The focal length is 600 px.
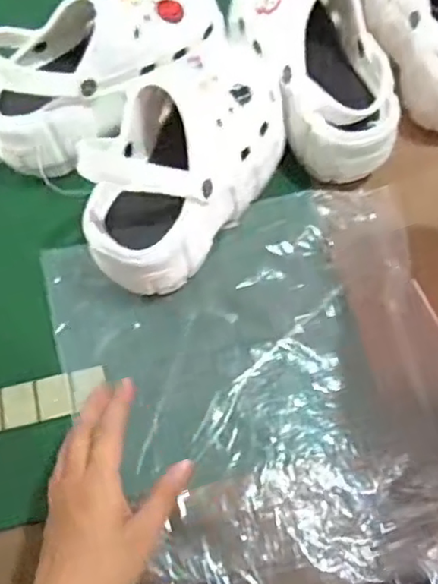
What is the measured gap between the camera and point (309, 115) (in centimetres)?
58.5

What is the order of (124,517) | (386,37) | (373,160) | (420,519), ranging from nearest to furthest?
(124,517) < (420,519) < (373,160) < (386,37)

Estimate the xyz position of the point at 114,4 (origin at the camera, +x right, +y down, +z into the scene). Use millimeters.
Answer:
(-90, -243, 584)

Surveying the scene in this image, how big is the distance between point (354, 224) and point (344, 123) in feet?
0.292

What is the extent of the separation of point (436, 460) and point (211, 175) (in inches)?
11.95

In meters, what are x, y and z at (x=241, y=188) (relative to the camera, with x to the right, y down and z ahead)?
(0.020, -0.089, 0.563)

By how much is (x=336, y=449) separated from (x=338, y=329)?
11.2 cm

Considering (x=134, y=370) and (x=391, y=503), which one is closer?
(x=391, y=503)

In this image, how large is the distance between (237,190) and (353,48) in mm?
181

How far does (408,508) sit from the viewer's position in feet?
1.523

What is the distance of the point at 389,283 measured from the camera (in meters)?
0.559

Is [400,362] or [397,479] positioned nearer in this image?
[397,479]

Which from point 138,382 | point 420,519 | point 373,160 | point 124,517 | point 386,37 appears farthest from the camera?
point 386,37

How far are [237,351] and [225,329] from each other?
0.97 inches

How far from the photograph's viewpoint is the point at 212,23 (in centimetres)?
63.7

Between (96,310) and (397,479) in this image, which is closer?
(397,479)

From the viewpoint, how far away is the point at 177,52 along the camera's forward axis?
616mm

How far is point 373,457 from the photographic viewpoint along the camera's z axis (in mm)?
481

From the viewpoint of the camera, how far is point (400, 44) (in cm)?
64.6

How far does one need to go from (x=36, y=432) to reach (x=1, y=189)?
0.271 meters

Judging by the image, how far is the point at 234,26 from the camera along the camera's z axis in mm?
655

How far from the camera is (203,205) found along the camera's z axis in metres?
0.523

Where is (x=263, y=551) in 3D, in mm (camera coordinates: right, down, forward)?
(34, 202, 444)
